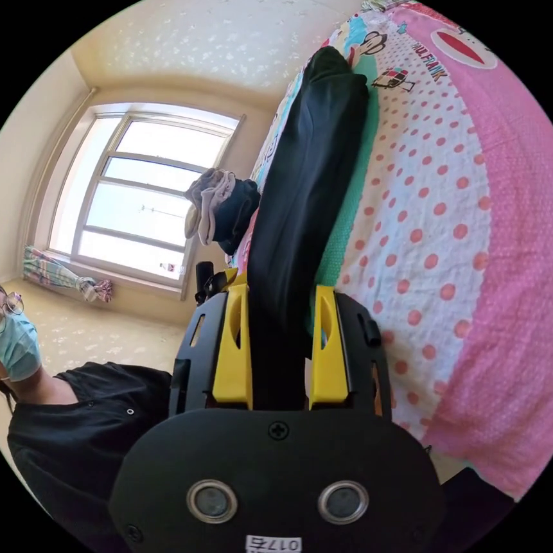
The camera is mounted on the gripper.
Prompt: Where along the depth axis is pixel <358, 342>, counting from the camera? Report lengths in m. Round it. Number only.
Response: 0.07

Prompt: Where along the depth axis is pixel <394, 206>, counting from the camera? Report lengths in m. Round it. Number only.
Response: 0.10

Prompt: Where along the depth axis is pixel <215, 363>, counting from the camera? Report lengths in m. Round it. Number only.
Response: 0.07

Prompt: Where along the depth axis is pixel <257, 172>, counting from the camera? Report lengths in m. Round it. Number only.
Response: 0.79

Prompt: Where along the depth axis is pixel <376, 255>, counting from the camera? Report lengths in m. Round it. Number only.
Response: 0.10

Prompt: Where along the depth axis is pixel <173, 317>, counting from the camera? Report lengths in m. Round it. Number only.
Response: 1.33

